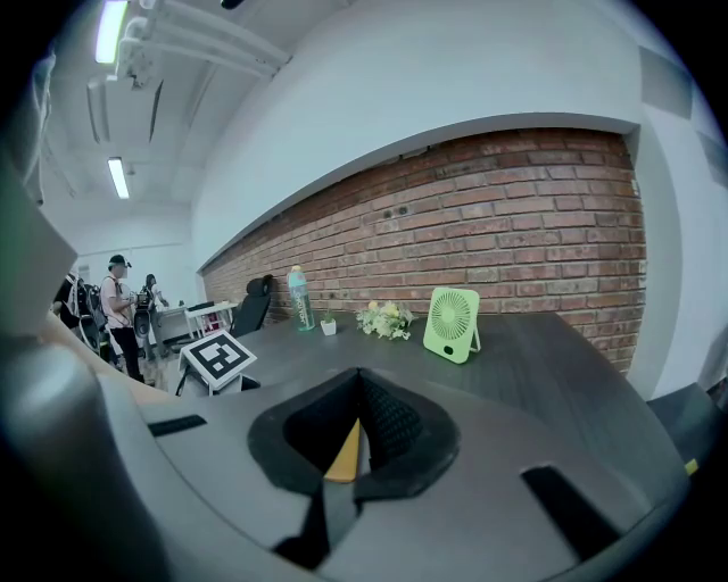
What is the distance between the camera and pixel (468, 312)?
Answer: 33.6 cm.
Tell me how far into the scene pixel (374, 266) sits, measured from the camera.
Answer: 78.9 cm.
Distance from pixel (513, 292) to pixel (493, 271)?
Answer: 11.2 cm.
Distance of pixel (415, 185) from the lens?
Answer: 62.3 cm.
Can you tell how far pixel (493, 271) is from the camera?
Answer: 53.5 cm.
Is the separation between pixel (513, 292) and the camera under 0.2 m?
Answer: No.
